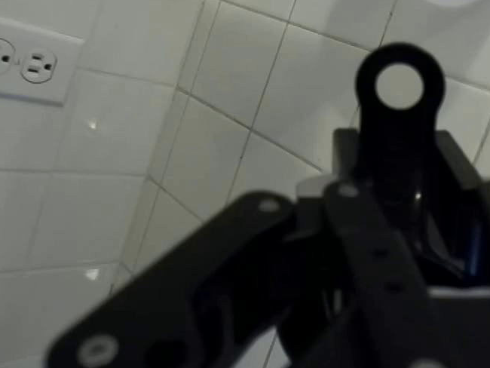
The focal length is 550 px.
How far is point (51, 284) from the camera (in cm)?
61.2
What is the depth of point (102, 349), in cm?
8.1
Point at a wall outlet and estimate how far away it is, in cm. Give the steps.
Pixel: (10, 58)
Endpoints: (1, 95), (20, 22)
Span in the image = √((20 − 1)² + (95 − 22)²) = 75 px
Real span ≈ 6.9 cm
Distance from the camera = focal length × real span / span in the image = 550 × 6.9 / 75 = 50.6 cm
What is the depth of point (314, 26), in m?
0.515
